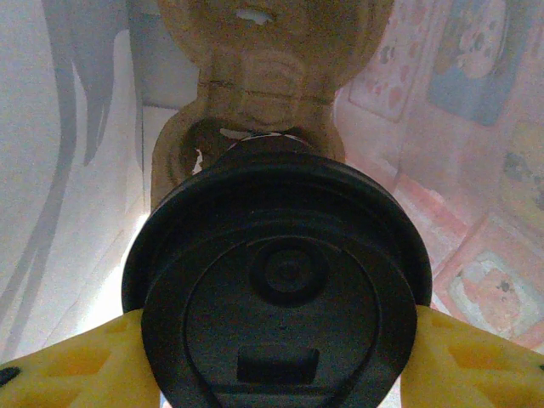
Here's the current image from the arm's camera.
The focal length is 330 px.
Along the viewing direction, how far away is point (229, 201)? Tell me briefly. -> Seen from the camera, point (229, 201) lies at a depth of 77 millimeters.
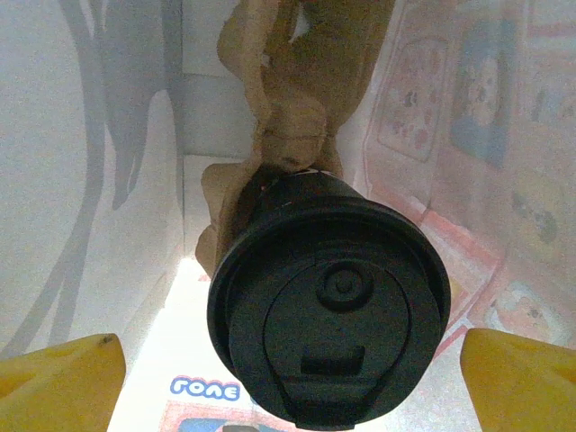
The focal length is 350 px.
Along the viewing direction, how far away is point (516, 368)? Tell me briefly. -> Seen from the camera, point (516, 368) lies at a depth of 73 millimeters.
